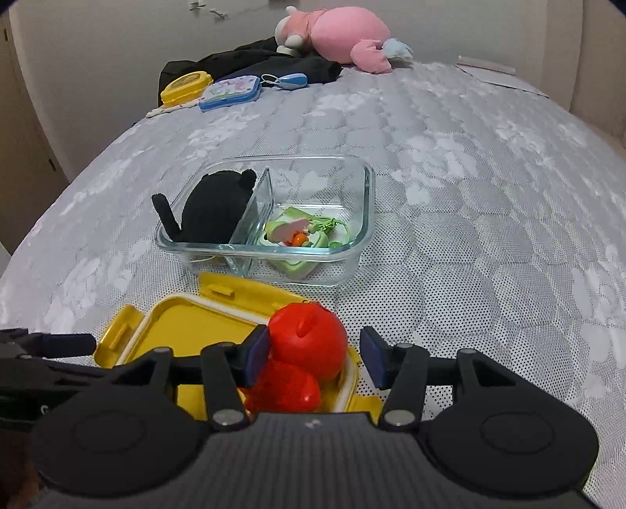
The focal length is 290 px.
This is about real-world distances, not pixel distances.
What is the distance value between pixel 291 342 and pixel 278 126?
1.483 feet

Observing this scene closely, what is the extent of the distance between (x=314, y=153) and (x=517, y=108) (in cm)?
59.6

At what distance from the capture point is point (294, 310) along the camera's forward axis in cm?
14.9

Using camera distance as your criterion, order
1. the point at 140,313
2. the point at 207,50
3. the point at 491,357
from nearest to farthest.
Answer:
the point at 491,357
the point at 140,313
the point at 207,50

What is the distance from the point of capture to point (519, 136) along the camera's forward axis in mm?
416

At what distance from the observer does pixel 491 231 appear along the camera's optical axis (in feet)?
0.88

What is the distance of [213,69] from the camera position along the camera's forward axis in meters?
0.74

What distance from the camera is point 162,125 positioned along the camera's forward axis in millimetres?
600

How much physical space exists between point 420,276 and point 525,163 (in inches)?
12.66

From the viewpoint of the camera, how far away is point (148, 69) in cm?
105.4

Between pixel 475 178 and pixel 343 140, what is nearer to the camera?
pixel 475 178

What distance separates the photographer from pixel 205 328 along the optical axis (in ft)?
0.73

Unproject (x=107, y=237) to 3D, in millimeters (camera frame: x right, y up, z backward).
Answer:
(-283, 38, -328)

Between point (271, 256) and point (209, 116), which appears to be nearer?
point (271, 256)

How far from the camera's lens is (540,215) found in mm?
277

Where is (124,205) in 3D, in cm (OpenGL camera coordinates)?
(-29.0, 9.1, -37.4)

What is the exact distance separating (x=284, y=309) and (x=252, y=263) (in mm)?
114

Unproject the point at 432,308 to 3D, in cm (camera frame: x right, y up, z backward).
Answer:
(9.6, -3.5, -22.0)

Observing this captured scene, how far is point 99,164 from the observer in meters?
0.52

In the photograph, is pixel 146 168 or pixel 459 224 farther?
pixel 146 168

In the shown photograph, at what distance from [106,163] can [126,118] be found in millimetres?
1143

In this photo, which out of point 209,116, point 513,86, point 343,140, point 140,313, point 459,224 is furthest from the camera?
point 513,86

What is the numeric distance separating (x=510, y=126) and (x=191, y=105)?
783 mm
